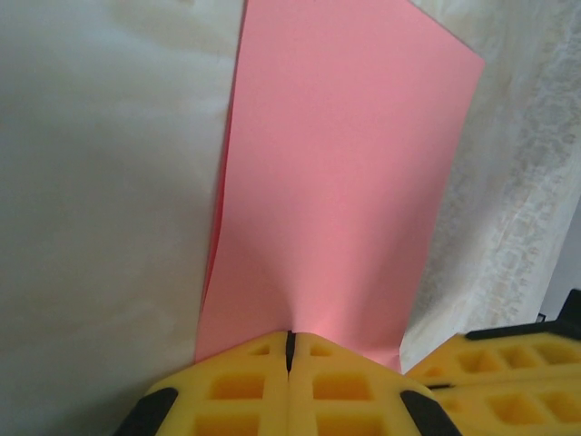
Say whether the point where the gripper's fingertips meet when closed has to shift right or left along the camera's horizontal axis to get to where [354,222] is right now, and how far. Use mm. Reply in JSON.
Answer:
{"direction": "right", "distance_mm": 17}

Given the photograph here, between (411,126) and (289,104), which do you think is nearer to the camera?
(289,104)

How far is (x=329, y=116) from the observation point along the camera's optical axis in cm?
7.5

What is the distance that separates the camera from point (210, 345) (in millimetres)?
74

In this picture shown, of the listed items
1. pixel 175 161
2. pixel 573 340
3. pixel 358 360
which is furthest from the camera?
pixel 573 340

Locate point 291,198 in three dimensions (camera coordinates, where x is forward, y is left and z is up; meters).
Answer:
(0.075, -0.002, 0.005)

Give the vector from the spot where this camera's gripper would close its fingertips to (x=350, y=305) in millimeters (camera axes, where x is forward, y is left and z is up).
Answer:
(11, -19, 10)

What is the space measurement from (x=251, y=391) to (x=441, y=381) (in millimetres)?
62

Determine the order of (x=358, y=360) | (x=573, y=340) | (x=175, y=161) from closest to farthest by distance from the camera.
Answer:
(x=175, y=161), (x=358, y=360), (x=573, y=340)

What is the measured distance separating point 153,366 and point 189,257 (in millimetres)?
22

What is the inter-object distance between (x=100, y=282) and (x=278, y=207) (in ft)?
0.117

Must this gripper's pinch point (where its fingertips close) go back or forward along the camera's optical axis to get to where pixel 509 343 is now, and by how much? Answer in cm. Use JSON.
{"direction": "forward", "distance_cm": 1.9}

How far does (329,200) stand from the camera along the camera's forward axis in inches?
3.29

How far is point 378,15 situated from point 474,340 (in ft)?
0.338

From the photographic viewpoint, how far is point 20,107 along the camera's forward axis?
0.039 meters

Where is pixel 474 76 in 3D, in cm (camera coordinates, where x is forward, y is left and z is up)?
(10.6, -5.7, 4.3)

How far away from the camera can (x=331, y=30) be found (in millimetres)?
67

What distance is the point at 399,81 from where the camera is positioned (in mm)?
85

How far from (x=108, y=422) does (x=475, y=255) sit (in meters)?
0.158

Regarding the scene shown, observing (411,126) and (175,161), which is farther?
(411,126)

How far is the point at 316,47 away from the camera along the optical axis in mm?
67

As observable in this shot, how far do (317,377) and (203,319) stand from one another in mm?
25

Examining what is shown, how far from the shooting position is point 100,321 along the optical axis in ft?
0.179

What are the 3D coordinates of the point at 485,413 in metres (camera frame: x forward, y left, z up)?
(0.089, -0.050, -0.048)

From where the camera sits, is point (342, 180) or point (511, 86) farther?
point (511, 86)

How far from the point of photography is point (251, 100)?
61 millimetres

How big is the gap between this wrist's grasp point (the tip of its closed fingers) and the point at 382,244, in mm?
41
